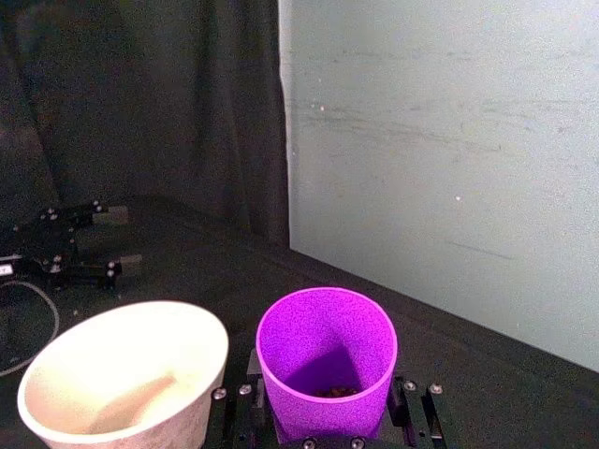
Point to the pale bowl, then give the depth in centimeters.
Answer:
(55, 373), 26.5 centimeters

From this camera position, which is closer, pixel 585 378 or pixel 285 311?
pixel 285 311

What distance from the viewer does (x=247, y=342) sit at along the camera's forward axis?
388 millimetres

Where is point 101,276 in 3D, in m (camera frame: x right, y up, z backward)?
(-0.175, -0.046, -0.325)

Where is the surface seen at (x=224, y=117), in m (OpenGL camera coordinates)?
(-0.172, 0.249, -0.852)

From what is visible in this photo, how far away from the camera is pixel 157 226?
67.7 cm

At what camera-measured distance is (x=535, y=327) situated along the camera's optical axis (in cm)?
66.0

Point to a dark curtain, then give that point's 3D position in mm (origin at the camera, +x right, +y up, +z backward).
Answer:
[141,111], at (-332, 241, -777)

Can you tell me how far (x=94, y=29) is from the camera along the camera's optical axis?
0.684 metres

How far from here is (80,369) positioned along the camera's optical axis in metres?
0.285

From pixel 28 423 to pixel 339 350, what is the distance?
188 millimetres

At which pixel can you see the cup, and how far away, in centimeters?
[326, 351], 16.6 centimeters

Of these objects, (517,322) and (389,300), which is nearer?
(389,300)

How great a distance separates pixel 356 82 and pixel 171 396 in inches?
25.94

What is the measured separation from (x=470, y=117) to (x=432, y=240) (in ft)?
0.806

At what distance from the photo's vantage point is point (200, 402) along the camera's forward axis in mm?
233

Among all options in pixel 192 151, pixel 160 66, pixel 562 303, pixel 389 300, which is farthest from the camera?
pixel 192 151

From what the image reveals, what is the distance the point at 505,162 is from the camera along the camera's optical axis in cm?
61.0

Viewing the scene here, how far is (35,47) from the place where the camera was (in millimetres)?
650

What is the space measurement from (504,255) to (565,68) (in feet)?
1.016
